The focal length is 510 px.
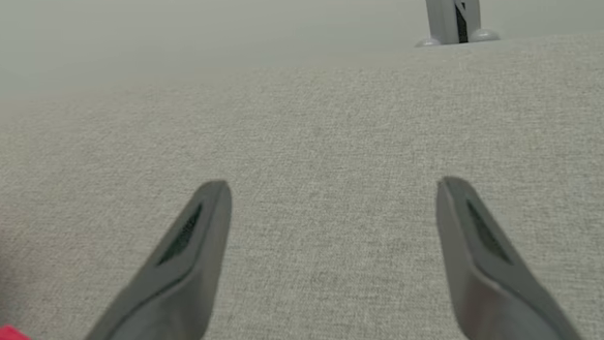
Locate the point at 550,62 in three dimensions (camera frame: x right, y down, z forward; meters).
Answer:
(0.156, -0.067, 0.309)

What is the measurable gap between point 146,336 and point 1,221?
0.291 m

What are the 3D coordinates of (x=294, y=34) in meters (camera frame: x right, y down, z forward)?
(-0.011, -0.186, 0.689)

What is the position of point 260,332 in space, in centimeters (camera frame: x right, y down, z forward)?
(-1.6, 6.1, 20.5)

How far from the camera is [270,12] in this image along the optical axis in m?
0.676

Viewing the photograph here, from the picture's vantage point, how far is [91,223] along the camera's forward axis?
29.0cm

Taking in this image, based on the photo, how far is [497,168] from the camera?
0.780 ft

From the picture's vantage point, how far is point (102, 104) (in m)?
0.440

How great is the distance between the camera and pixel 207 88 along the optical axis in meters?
0.410

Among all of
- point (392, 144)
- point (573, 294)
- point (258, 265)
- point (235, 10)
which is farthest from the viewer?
point (235, 10)

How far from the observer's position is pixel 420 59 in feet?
1.184

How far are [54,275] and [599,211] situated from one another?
25.2cm

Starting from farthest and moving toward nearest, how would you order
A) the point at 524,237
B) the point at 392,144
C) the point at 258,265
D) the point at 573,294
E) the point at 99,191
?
the point at 99,191 > the point at 392,144 > the point at 258,265 > the point at 524,237 > the point at 573,294

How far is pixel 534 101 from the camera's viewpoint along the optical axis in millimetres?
276

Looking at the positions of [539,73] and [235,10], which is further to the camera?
[235,10]

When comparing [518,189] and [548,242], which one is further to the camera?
[518,189]

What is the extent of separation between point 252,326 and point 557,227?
125mm

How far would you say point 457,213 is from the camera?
0.314 ft

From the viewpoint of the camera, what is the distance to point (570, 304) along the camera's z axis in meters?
0.176

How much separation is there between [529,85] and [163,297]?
26.9 cm

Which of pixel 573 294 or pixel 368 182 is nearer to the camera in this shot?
pixel 573 294

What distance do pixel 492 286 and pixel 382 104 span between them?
0.786ft

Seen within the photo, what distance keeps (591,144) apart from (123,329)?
0.229 meters
